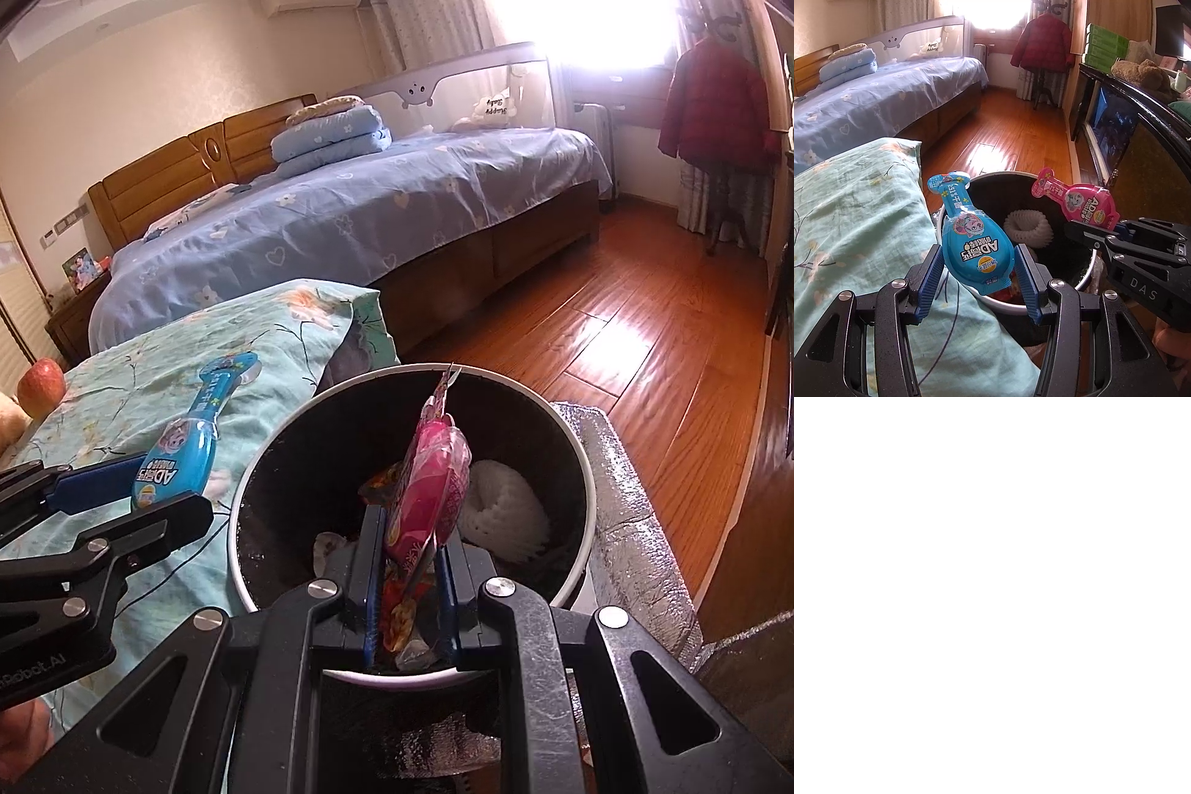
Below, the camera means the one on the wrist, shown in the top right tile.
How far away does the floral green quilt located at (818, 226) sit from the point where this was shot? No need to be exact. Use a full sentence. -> The depth of the floral green quilt located at (818, 226) is 16 centimetres.
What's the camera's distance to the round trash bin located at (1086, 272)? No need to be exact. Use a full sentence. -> The round trash bin located at (1086, 272) is at a depth of 18 centimetres.
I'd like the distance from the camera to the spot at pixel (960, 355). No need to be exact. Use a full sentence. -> The range from the camera to the spot at pixel (960, 355) is 10 centimetres.
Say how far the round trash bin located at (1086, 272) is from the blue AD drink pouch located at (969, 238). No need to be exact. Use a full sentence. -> Measured point to point, the round trash bin located at (1086, 272) and the blue AD drink pouch located at (969, 238) are 15 centimetres apart.
